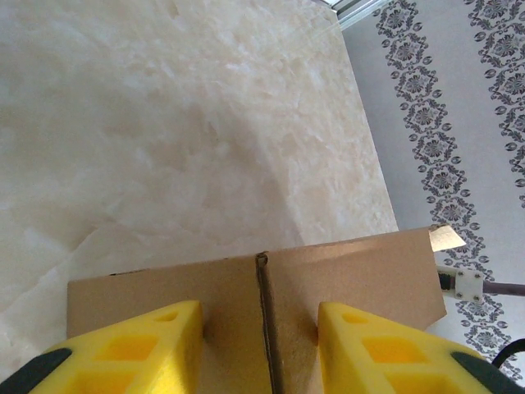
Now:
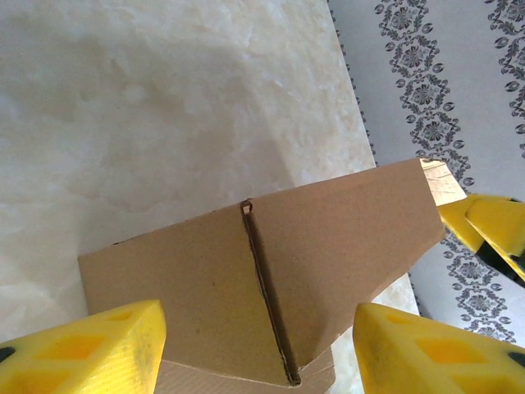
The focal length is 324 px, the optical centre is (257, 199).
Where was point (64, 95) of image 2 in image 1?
[179, 151]
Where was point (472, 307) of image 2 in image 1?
[480, 343]
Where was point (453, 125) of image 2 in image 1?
[460, 176]
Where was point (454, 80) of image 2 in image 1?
[460, 138]
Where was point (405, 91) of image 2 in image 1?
[417, 144]
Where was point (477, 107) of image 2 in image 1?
[481, 162]
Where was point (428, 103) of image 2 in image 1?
[438, 155]
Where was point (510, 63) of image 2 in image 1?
[509, 127]
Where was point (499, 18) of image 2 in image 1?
[498, 91]
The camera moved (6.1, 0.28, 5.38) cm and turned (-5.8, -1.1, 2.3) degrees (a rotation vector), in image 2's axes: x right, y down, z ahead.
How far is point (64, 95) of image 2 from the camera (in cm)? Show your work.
In image 1: (179, 151)
Lens distortion: small
With the camera's turn undone = (179, 151) rotated by (5.8, 1.1, -2.3) degrees = (182, 120)
Parallax in x = 182 - 64 = 118 px
Pixels from centre = 182 - 257 = -75 px
Depth = (focal length * move right - pixels from centre * move ahead) / parallax = (324 * 6.1 - (-75) * 5.38) / 118 = (1976.4 - (-403.5)) / 118 = 2379.9 / 118 = 20.2 cm
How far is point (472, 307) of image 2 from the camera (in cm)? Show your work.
In image 1: (480, 343)
Lens distortion: small
With the camera's turn undone = (480, 343) rotated by (5.8, 1.1, -2.3) degrees = (486, 298)
Parallax in x = 486 - 472 = 14 px
Pixels from centre = 486 - 257 = 229 px
Depth = (focal length * move right - pixels from centre * move ahead) / parallax = (324 * 6.1 - 229 * 5.38) / 14 = (1976.4 - 1232.02) / 14 = 744.38 / 14 = 53.2 cm
